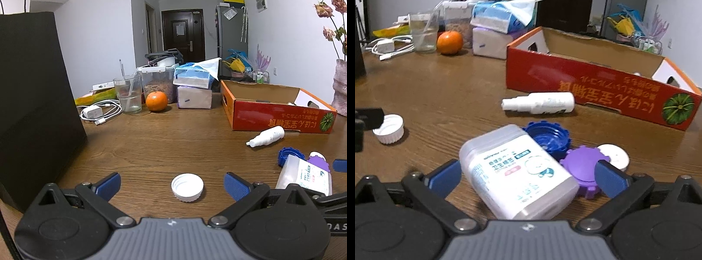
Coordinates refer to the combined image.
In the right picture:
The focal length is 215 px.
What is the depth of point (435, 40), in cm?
49.9
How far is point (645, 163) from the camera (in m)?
0.230
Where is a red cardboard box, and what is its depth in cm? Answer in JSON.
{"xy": [600, 88], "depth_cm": 30.8}
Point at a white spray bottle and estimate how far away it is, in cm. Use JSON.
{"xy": [538, 103], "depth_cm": 28.3}
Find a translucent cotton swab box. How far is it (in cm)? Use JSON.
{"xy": [517, 174], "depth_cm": 15.2}
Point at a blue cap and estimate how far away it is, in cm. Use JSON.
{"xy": [549, 137], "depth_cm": 23.9}
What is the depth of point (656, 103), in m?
0.292
